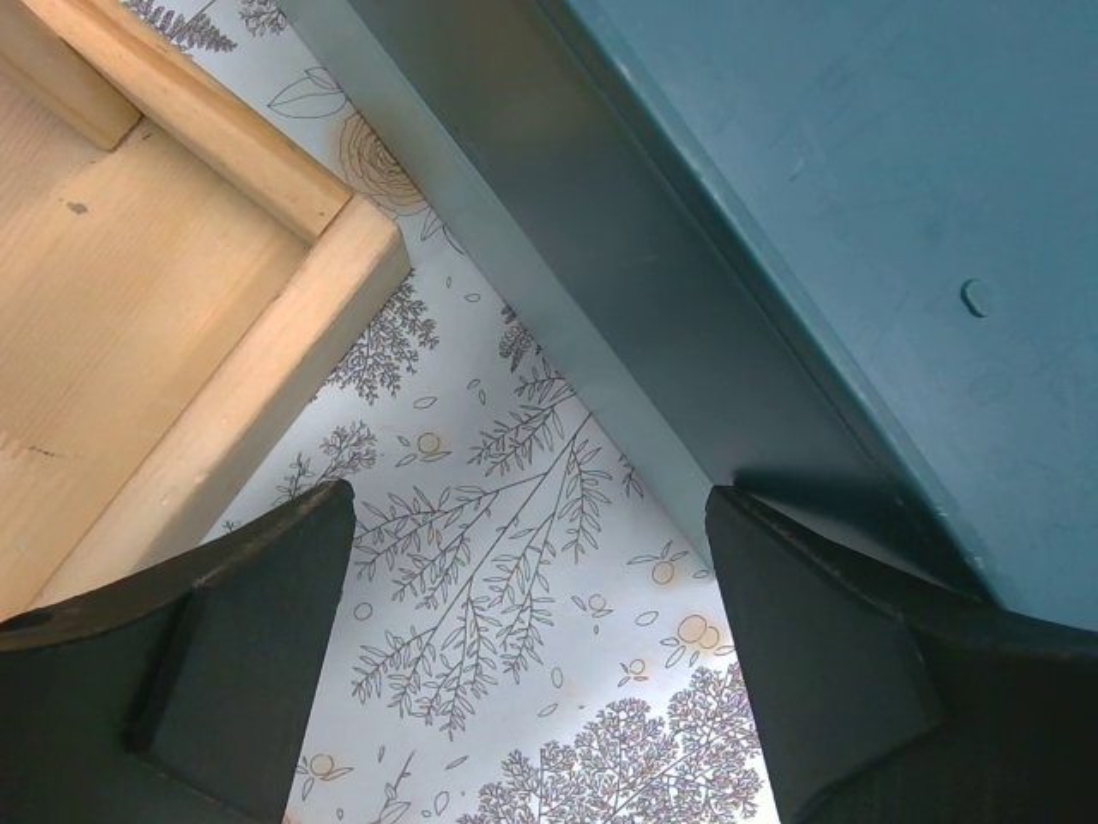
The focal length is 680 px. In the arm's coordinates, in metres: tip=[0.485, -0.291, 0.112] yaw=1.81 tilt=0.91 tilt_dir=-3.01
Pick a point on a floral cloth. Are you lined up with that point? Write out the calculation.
Floral cloth: pixel (532, 665)
Spot straight below the gripper: (496, 476)
Offset right in the picture ≈ 0.013 m
Offset up in the picture ≈ -0.067 m
Picture right, in the arm's axes = (cos(yaw), sin(yaw)) = (cos(1.81), sin(1.81)) = (-0.237, 0.972)
Picture up, in the arm's axes = (-sin(yaw), cos(yaw)) = (-0.972, -0.237)
Move = offset right × picture right + offset up × picture up = 0.013 × (-0.237, 0.972) + (-0.067) × (-0.972, -0.237) = (0.062, 0.029) m
Target = tip + move = (0.485, -0.291) + (0.062, 0.029) = (0.547, -0.262) m
Distance to move = √(0.062² + 0.029²) = 0.068 m
Lined up (within 0.02 m)? 0.068 ≥ 0.02, so no
